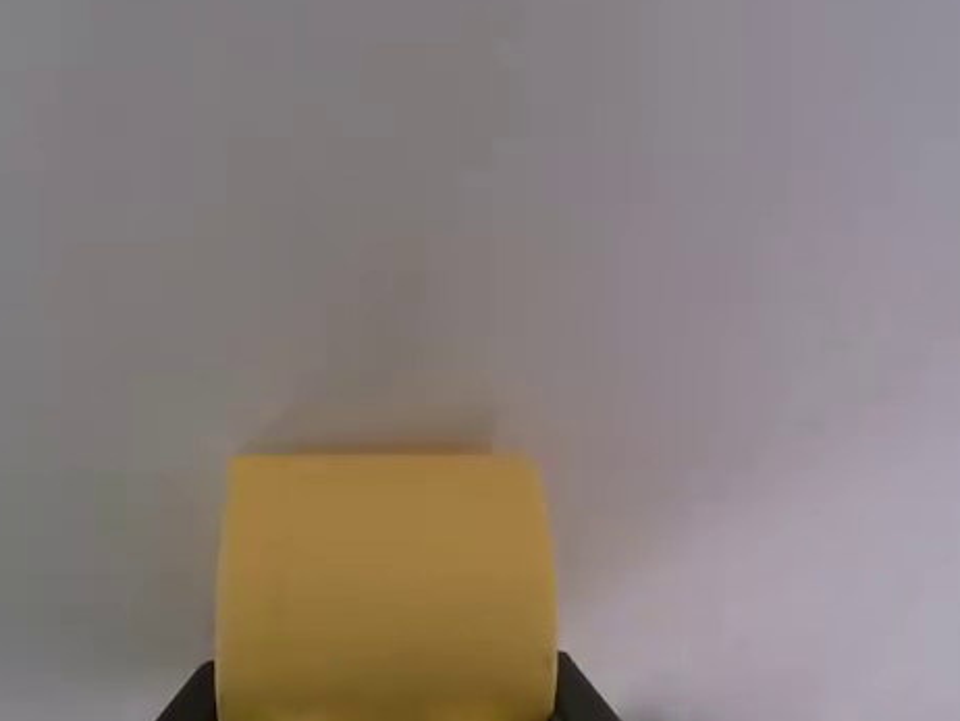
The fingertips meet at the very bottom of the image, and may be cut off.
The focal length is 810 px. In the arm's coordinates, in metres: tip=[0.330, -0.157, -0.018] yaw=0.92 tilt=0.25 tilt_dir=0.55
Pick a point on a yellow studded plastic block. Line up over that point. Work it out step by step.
Yellow studded plastic block: at (385, 578)
Going straight down, the gripper lands at: (381, 705)
Error right in the image ≈ -0.001 m
Error up in the image ≈ 0.026 m
Image right, in the arm's axes = (cos(yaw), sin(yaw)) = (cos(0.92), sin(0.92)) = (0.606, 0.796)
Image up, in the arm's axes = (-sin(yaw), cos(yaw)) = (-0.796, 0.606)
Move = error right · image right + error up · image up = -0.001 · (0.606, 0.796) + 0.026 · (-0.796, 0.606) = (-0.021, 0.015) m
Target = tip + move = (0.330, -0.157) + (-0.021, 0.015) = (0.309, -0.142) m
Length of the move = √((-0.021)² + 0.015²) = 0.026 m
Lined up to begin with (within 0.02 m)? 0.026 ≥ 0.02, so no
